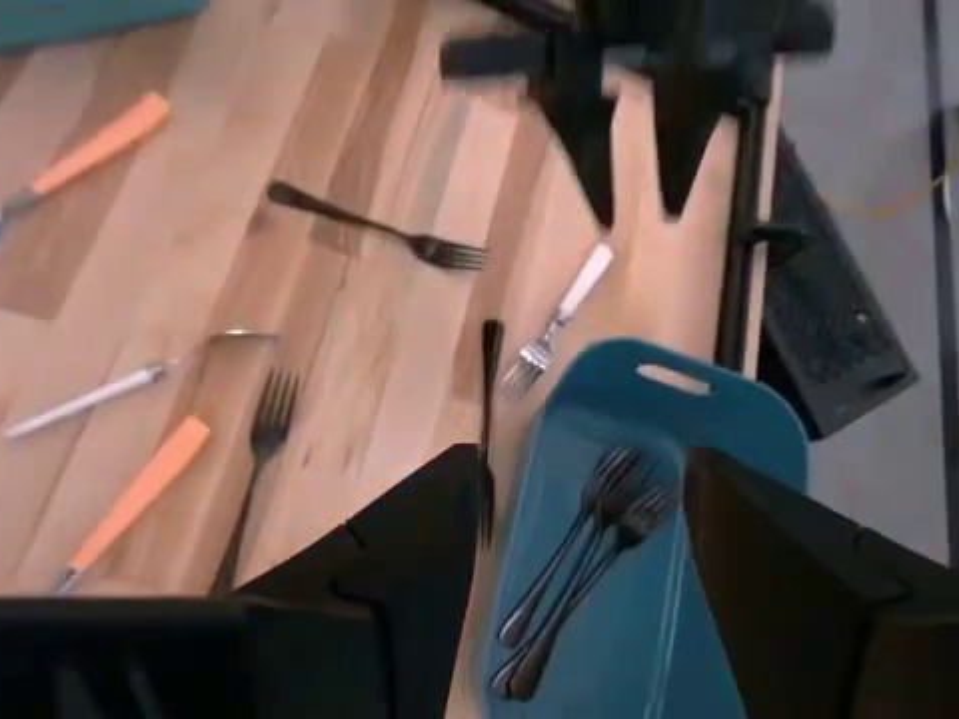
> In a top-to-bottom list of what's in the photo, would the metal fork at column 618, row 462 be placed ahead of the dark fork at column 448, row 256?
no
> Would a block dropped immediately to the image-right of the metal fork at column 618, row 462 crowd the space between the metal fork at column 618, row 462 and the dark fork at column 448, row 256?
no
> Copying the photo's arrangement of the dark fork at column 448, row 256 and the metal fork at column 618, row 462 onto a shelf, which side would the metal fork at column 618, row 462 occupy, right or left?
right
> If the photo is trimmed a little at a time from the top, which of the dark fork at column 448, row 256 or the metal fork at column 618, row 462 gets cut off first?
the dark fork
